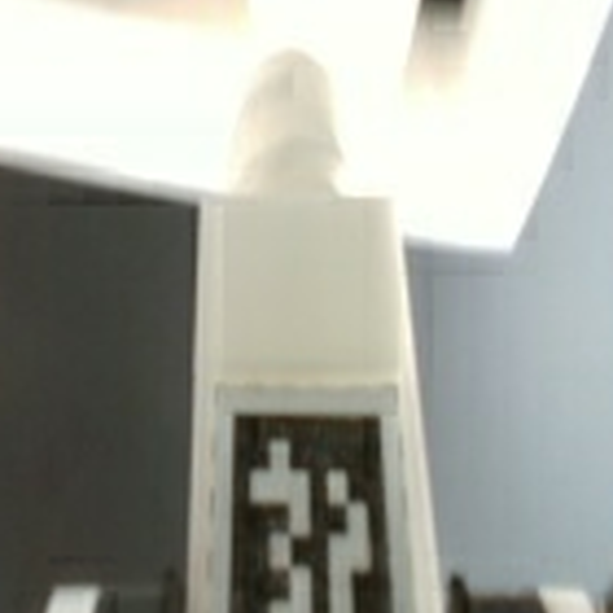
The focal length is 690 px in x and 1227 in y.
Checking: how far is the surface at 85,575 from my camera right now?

34.0 centimeters

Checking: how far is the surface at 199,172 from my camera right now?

18.6 centimeters

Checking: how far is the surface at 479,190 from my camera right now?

19.6 centimeters

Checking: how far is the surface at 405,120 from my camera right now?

18.6 centimeters

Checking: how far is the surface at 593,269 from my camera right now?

25.6 centimeters

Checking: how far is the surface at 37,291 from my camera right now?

24.6 centimeters

